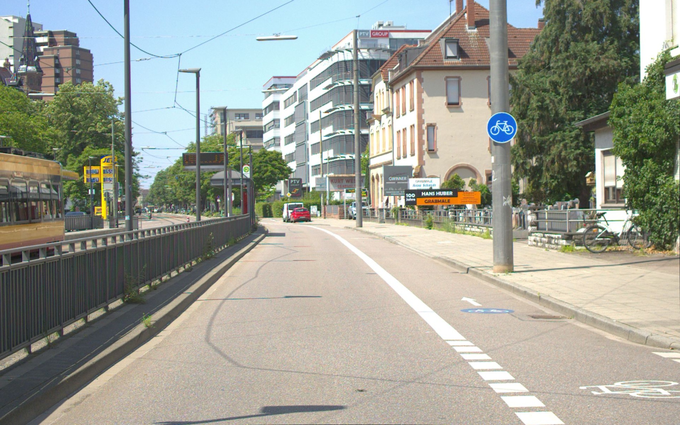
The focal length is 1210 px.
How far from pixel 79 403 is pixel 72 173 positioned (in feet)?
115

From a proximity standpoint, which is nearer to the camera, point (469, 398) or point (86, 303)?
point (469, 398)

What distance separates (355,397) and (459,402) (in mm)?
843

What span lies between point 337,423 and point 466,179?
69582 mm

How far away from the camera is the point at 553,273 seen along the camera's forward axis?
79.1ft

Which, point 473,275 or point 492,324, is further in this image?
point 473,275

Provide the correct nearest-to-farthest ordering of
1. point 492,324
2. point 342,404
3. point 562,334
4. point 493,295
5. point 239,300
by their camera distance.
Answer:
point 342,404, point 562,334, point 492,324, point 239,300, point 493,295

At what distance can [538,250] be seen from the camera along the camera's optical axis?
33474 millimetres

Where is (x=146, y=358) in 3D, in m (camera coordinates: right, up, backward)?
(-1.84, -1.44, -11.68)

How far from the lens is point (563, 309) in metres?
17.3

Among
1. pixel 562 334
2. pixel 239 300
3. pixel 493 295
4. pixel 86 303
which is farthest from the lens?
pixel 493 295

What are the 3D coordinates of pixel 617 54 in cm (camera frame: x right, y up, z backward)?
(1126, 614, -4893)

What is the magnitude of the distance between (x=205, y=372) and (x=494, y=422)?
3463mm

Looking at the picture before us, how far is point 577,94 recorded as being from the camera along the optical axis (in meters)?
49.3

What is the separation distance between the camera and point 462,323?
51.2ft

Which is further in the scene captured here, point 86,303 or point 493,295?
point 493,295

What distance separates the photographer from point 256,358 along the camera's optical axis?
11656 mm

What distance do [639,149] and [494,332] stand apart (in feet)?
52.7

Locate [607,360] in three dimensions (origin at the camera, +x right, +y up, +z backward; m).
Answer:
(2.54, -1.43, -11.45)

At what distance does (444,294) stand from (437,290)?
949 millimetres

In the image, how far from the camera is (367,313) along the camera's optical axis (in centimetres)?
1674

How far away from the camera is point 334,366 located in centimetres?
1107

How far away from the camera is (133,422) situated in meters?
8.30
